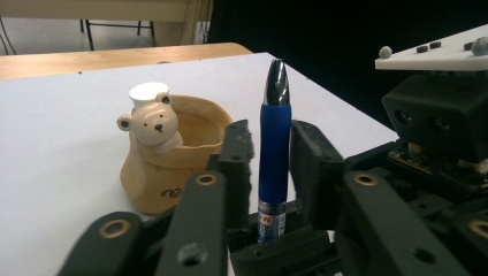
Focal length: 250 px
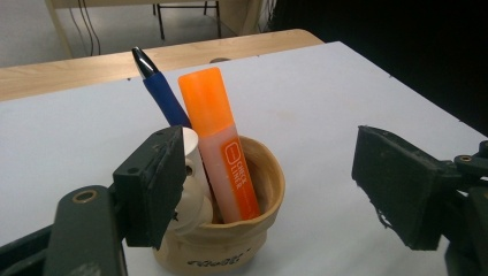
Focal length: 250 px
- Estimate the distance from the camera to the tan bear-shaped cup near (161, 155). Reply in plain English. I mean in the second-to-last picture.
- It's roughly 16.7 centimetres from the lens.
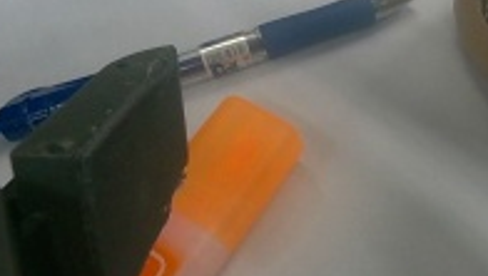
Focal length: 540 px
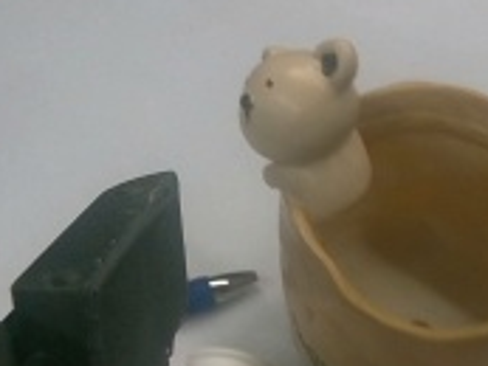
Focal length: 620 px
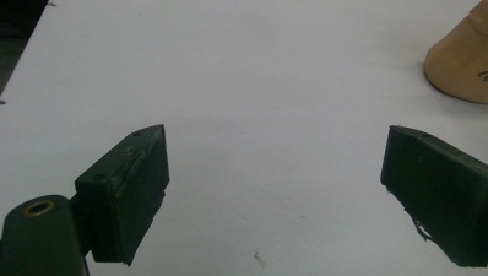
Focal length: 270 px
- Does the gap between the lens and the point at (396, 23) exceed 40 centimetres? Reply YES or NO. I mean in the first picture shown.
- YES.
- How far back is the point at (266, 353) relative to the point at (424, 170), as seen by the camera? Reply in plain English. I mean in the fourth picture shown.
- 2.6 centimetres, approximately.
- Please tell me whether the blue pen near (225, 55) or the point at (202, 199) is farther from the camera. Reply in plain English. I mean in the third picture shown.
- The blue pen near (225, 55).
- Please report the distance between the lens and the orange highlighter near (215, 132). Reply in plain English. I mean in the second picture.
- It's about 14.3 centimetres away.
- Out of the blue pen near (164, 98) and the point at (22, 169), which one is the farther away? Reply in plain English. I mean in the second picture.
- My answer is the point at (22, 169).
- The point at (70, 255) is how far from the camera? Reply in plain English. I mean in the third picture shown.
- Its depth is about 7.6 centimetres.
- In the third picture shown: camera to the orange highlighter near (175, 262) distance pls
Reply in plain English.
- 13.4 centimetres or so.
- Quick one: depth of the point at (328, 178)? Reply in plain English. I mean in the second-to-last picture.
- Around 13.5 centimetres.
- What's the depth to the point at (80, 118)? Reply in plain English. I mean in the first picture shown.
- About 27.0 centimetres from the camera.
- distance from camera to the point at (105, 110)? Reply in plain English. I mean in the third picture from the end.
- Approximately 8.0 centimetres.
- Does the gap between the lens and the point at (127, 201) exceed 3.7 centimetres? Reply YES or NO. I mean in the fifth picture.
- YES.
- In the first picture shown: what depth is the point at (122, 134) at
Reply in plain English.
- Roughly 27.0 centimetres.
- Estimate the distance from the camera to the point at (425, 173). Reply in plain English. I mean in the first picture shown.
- It's 12.1 centimetres away.
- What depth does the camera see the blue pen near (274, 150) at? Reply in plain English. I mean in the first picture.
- I'd say 10.3 centimetres.
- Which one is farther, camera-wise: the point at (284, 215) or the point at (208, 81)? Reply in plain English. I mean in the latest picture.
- The point at (208, 81), by depth.
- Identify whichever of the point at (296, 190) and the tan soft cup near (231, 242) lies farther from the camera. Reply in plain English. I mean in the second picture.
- My answer is the point at (296, 190).
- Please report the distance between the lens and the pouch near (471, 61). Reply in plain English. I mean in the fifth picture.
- Its depth is about 23.7 centimetres.
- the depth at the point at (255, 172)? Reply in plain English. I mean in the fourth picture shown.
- That's 25.6 centimetres.
